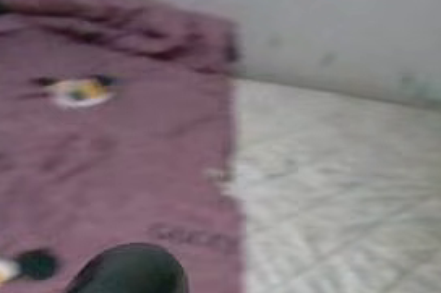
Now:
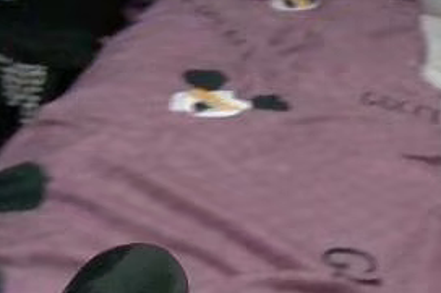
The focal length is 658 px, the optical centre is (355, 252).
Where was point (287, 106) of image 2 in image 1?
[57, 263]
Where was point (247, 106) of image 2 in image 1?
[7, 271]
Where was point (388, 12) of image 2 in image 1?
[193, 94]
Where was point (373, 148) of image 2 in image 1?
out of view
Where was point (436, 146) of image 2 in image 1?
[231, 292]
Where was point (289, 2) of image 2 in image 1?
[77, 94]
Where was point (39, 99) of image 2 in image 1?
out of view
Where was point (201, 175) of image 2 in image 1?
out of view
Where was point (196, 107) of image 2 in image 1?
out of view
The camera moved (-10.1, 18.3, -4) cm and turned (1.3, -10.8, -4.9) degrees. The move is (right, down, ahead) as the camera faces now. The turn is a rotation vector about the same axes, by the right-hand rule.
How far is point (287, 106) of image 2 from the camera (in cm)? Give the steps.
Match in image 1: (57, 263)
Lens distortion: small
With the camera's turn undone = (57, 263) rotated by (-1.3, 10.8, 4.9) degrees = (196, 258)
Parallax in y = 258 - 106 = 152 px
Pixels from centre = 258 - 252 = 6 px
Depth = (focal length * move down - pixels from centre * move ahead) / parallax = (658 * 18.3 - 6 * (-4)) / 152 = (12041.4 - (-24)) / 152 = 12065.4 / 152 = 79.4 cm
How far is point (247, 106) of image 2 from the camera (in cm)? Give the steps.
Match in image 1: (7, 271)
Lens distortion: small
With the camera's turn undone = (7, 271) rotated by (-1.3, 10.8, 4.9) degrees = (152, 261)
Parallax in y = 261 - 106 = 155 px
Pixels from centre = 261 - 252 = 9 px
Depth = (focal length * move down - pixels from centre * move ahead) / parallax = (658 * 18.3 - 9 * (-4)) / 155 = (12041.4 - (-36)) / 155 = 12077.4 / 155 = 77.9 cm
